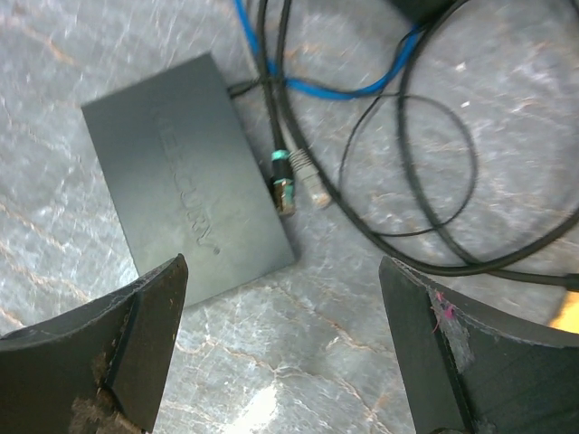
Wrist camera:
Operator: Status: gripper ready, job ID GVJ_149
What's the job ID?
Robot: GVJ_149
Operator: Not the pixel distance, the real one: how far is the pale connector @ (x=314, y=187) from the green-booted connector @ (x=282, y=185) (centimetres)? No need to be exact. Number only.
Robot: 2
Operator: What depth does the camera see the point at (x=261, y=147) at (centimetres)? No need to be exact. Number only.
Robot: 26
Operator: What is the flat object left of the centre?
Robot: It is a dark, flat, rectangular box with a raised mark on its top.
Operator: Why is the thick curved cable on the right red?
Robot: It isn't red; it's black.
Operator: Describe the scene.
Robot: A dark flat box lies on a grey marbled surface beside several cables, mostly black with one blue. Two cable ends, one with green on it and one pale, rest next to the box. Two dark gripper fingers reach in from the bottom corners, and something yellow shows at the right edge.
